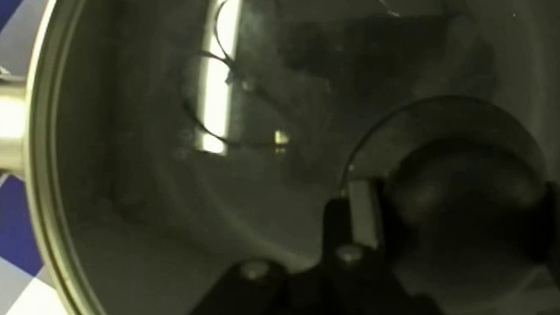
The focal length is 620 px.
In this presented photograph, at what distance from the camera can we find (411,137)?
0.528 ft

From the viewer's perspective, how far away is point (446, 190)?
14.6 cm

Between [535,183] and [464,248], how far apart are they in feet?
0.079

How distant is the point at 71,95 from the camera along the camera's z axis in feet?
0.662

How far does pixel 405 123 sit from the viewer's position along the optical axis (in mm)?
166

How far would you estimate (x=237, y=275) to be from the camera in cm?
11.9

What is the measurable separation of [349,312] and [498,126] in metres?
0.079

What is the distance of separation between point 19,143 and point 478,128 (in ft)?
0.499

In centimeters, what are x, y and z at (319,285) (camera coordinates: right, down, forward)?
(0.8, 2.6, 12.5)

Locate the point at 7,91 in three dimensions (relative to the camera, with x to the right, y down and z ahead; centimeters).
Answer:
(-9.1, -2.2, 21.9)

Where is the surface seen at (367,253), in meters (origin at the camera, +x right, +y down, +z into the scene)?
(0.018, 0.020, 0.126)

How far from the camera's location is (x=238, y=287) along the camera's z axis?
0.116m

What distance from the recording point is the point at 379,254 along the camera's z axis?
0.128 metres

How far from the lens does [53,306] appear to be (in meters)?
0.347

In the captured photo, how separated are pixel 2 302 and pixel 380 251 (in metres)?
0.282

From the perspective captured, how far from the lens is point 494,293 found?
15.2cm
